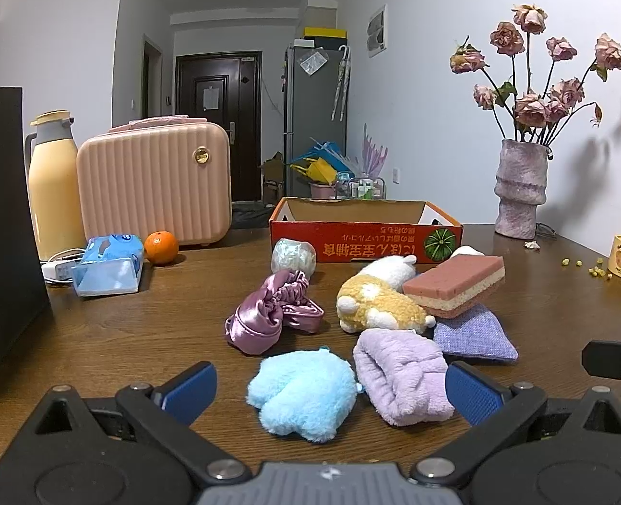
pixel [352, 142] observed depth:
301 cm.
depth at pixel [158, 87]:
370 cm.
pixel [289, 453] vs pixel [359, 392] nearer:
Pixel [289, 453].
